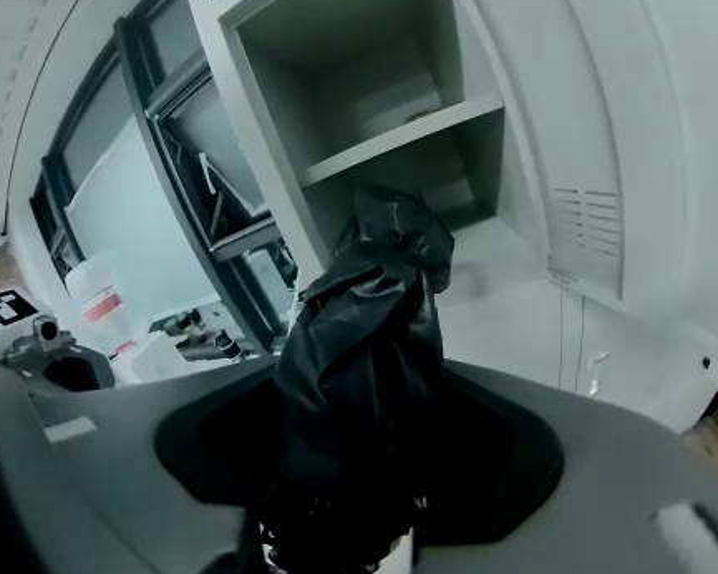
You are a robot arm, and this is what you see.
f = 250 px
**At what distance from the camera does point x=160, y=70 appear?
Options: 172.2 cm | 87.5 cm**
87.5 cm

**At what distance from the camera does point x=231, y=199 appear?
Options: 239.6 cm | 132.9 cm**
132.9 cm

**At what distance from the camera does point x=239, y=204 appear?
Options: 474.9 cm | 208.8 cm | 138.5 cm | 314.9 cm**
138.5 cm

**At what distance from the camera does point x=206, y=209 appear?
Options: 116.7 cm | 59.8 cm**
116.7 cm

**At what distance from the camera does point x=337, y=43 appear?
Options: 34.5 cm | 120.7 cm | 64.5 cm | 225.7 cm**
34.5 cm

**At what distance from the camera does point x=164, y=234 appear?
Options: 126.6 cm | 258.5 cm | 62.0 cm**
126.6 cm

